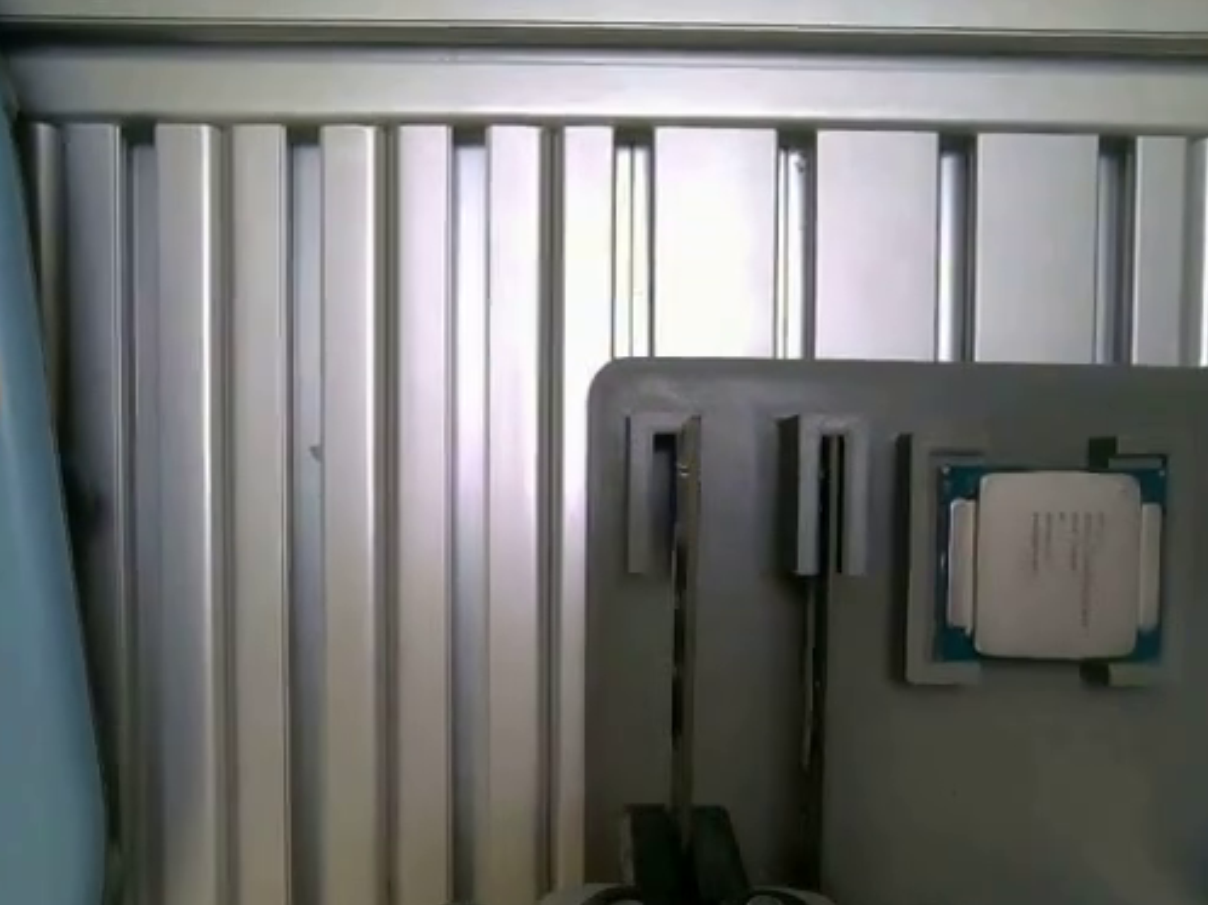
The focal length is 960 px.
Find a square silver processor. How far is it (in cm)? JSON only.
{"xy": [1049, 542], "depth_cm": 21.3}
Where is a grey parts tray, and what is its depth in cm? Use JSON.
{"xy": [1066, 804], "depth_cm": 22.9}
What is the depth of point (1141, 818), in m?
0.229
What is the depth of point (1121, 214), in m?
0.237
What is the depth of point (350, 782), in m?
0.236
